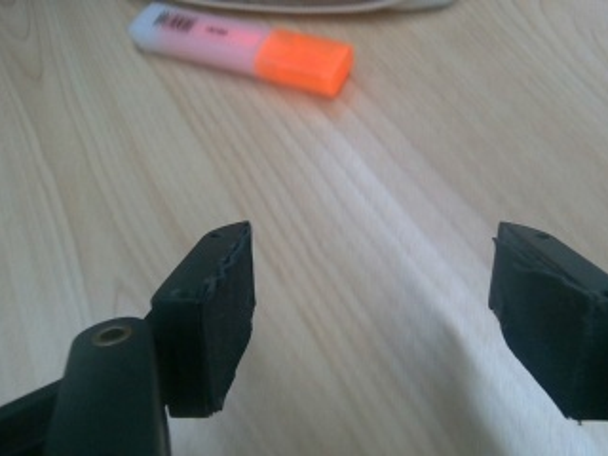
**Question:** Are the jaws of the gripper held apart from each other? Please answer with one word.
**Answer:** Yes

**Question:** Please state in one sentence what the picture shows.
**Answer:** The picture shows a highlighter with an orange cap and a pale, translucent body lying on a light wood-grain surface, with the edge of another pale object partly visible at the top.

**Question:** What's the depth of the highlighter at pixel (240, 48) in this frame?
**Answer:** About 19.3 cm.

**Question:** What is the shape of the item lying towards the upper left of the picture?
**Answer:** Elongated, flattened and roughly rectangular.

